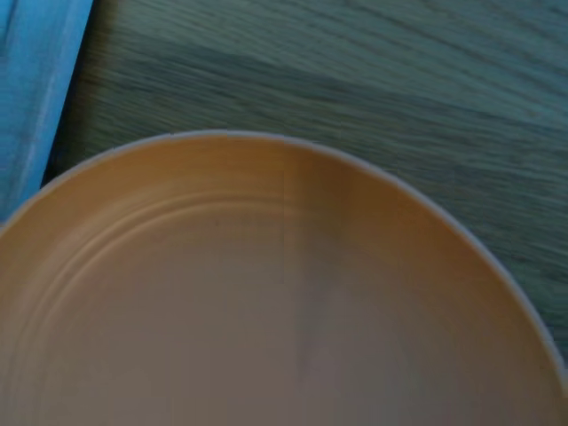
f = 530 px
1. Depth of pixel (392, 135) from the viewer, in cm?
From the viewpoint of this photo, pixel (392, 135) is 16.7 cm away.
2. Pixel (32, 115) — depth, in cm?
In camera coordinates, pixel (32, 115) has a depth of 18.5 cm.
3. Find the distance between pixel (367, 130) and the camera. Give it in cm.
The depth of pixel (367, 130) is 16.8 cm.
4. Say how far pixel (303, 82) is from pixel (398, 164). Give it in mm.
The real-world distance between pixel (303, 82) and pixel (398, 164) is approximately 41 mm.
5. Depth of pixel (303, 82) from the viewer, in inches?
From the viewpoint of this photo, pixel (303, 82) is 6.9 in away.
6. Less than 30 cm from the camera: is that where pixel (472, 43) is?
Yes.
